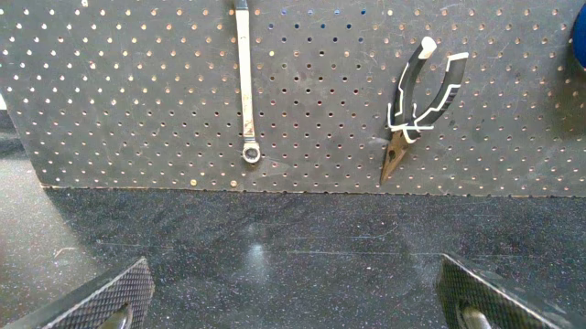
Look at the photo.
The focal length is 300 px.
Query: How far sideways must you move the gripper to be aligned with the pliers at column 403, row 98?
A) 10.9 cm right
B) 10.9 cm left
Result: A) 10.9 cm right
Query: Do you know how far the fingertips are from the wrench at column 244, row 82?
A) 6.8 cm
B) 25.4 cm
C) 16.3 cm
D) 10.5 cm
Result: B) 25.4 cm
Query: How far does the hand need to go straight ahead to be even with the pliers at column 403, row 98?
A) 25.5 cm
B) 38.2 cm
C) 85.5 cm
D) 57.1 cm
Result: A) 25.5 cm
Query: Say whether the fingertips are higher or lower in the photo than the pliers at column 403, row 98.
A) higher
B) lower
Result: B) lower
